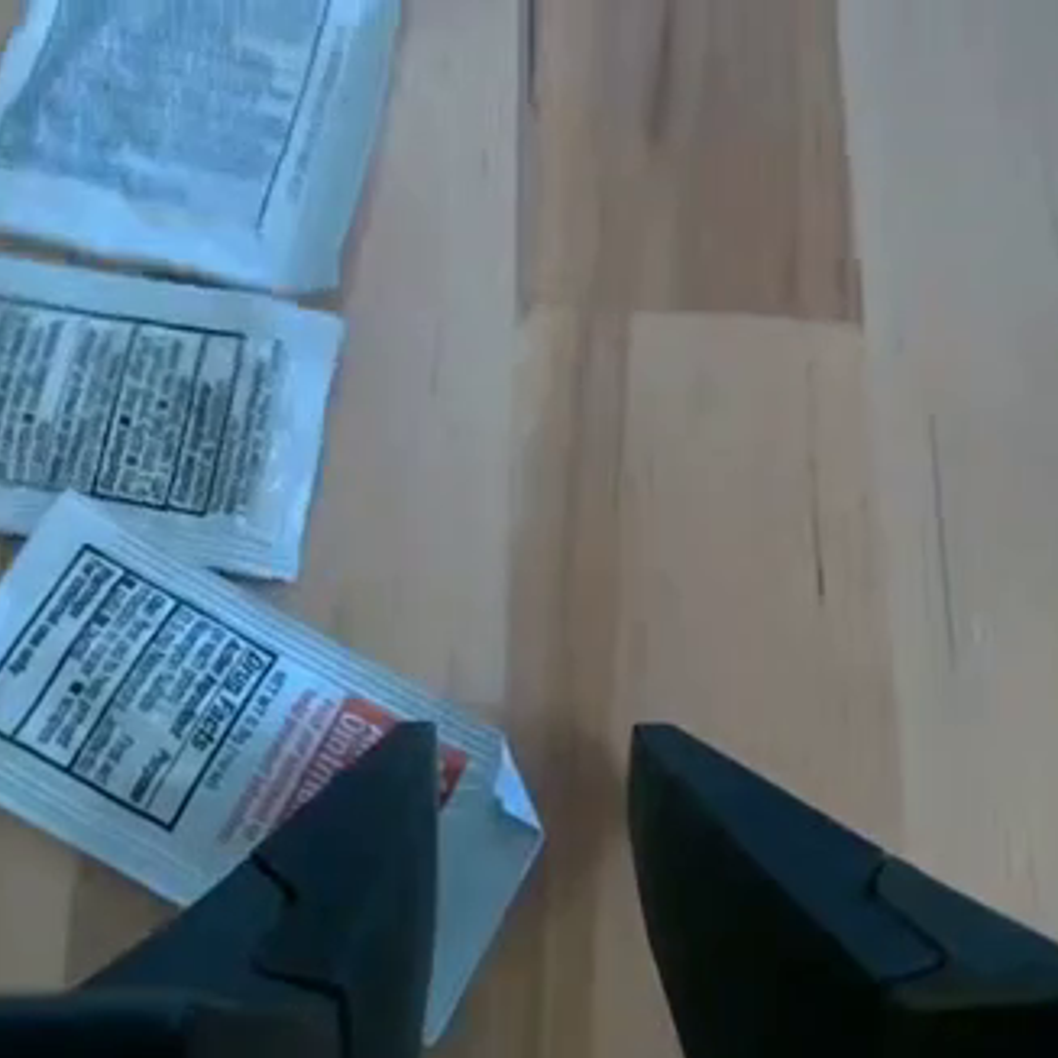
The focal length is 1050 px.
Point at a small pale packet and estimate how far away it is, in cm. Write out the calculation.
Pixel: (150, 713)
Opposite edges: (166, 898), (313, 632)
Size in pixels = sqrt((313 - 166)^2 + (898 - 632)^2) = 304 px
True size: about 3.0 cm
Distance from the camera = focal length * true size / size in pixels = 1050 * 3.0 / 304 = 10.4 cm
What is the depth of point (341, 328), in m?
0.118
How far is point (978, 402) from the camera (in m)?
0.124
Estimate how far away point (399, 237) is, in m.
0.121
